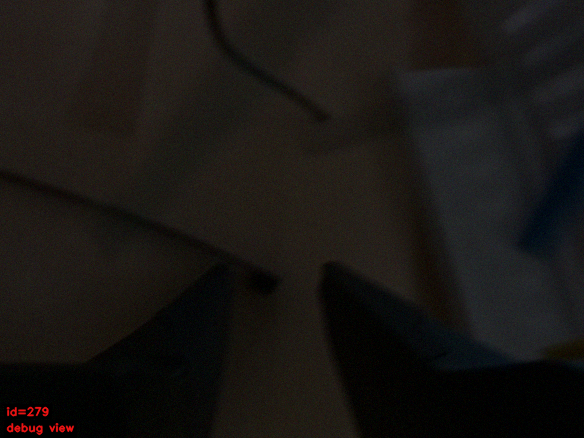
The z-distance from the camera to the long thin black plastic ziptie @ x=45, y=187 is 10.2cm.
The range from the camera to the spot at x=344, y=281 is 9.2cm.
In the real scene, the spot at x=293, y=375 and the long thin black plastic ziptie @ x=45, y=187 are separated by 8.7cm, point to point.
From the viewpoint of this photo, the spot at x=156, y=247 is 11.0cm away.
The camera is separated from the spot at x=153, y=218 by 11.0cm.
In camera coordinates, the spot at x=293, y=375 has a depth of 11.2cm.
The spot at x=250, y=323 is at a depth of 11.1cm.
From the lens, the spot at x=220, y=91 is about 12.2cm away.
